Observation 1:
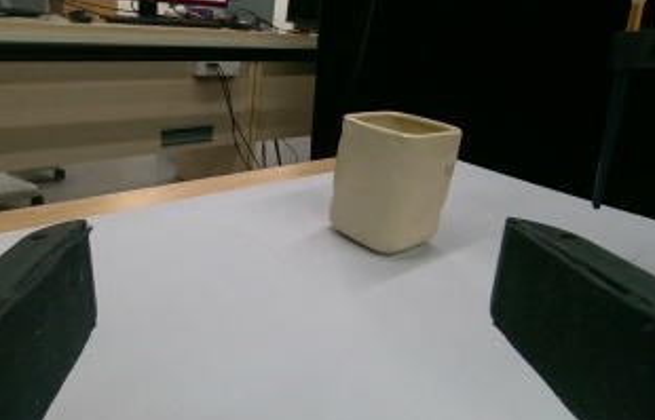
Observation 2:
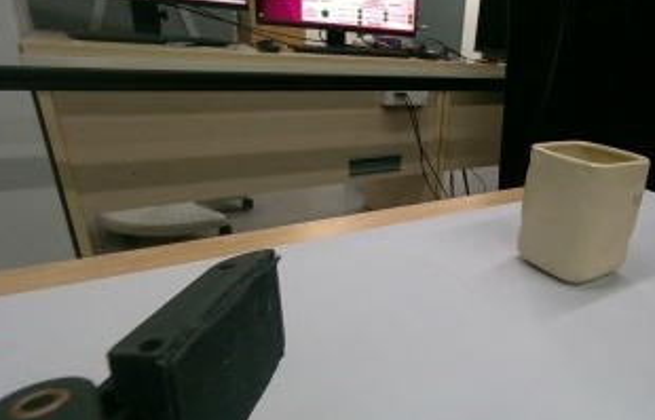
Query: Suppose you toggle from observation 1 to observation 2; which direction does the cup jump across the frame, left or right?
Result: right
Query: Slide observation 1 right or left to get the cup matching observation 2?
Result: right
